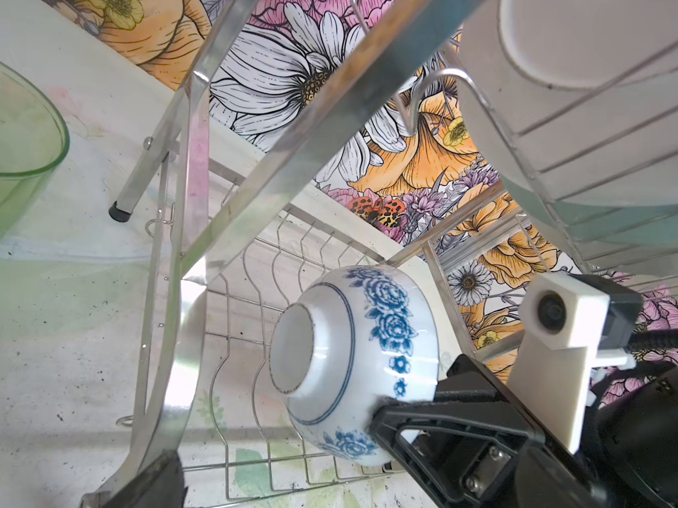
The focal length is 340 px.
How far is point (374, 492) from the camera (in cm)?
37.1
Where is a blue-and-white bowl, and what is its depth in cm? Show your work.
Position in the image: (347, 373)
Opposite edges: (302, 437), (410, 277)
Span in pixels = sqrt((410 - 302)**2 + (437 - 277)**2) = 193 px
Real span ~ 10.5 cm
Depth = focal length * real span / span in pixels = 340 * 10.5 / 193 = 18.5 cm
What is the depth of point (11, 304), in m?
0.216
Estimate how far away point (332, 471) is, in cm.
34.2
